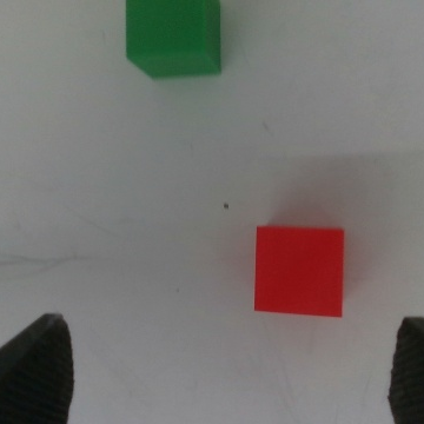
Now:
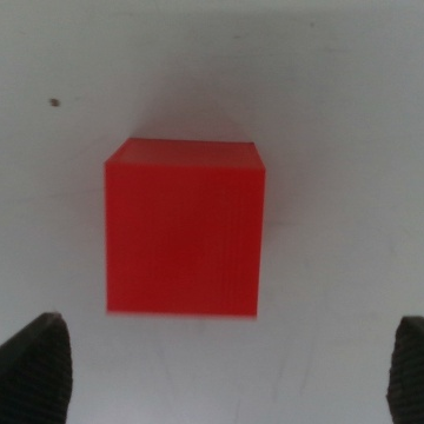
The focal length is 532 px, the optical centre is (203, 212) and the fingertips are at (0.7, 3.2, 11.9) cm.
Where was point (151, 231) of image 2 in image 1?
[280, 263]
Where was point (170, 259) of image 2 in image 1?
[290, 280]
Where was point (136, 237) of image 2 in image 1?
[272, 266]
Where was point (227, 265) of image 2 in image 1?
[324, 284]
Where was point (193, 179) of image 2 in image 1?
[305, 235]
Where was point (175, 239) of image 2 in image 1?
[293, 268]
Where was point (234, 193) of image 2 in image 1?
[327, 243]
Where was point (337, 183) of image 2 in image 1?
[397, 253]
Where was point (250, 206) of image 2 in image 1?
[336, 251]
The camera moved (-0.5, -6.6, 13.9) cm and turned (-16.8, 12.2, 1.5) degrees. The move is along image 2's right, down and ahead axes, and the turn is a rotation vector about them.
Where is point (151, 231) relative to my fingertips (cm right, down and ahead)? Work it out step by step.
In image 1: (280, 263)
Lens distortion: small
Corrected for the turn = (280, 263) rotated by (16.8, -12.2, -1.5) degrees = (165, 105)
Parallax in y = 105 − 231 = -126 px
Pixels from centre = 105 − 212 = -107 px
Depth = (focal length × move down − pixels from centre × move ahead) / parallax = (532 × (-6.6) − (-107) × 13.9) / (-126) = (-3511.2 − (-1487.3)) / (-126) = -2023.9 / (-126) = 16.1 cm
Right of the camera = (x − centre x) × depth / focal length = (151 − 203) × 16.1 / 532 = -1.6 cm
Down from the camera = (y − centre y) × depth / focal length = (231 − 212) × 16.1 / 532 = 0.6 cm
From the fingertips = (right, down, depth) − fingertips = (-1.6, 0.6, 16.1) − (0.7, 3.2, 11.9) = (-2.3, -2.6, 4.2) cm
Between the fingers? no
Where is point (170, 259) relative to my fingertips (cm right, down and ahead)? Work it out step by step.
In image 1: (290, 280)
Lens distortion: small
Corrected for the turn = (290, 280) rotated by (16.8, -12.2, -1.5) degrees = (175, 122)
Parallax in y = 122 − 259 = -137 px
Pixels from centre = 122 − 212 = -90 px
Depth = (focal length × move down − pixels from centre × move ahead) / parallax = (532 × (-6.6) − (-90) × 13.9) / (-137) = (-3511.2 − (-1251)) / (-137) = -2260.2 / (-137) = 16.5 cm
Right of the camera = (x − centre x) × depth / focal length = (170 − 203) × 16.5 / 532 = -1.0 cm
Down from the camera = (y − centre y) × depth / focal length = (259 − 212) × 16.5 / 532 = 1.5 cm
From the fingertips = (right, down, depth) − fingertips = (-1.0, 1.5, 16.5) − (0.7, 3.2, 11.9) = (-1.7, -1.7, 4.6) cm
Between the fingers? no
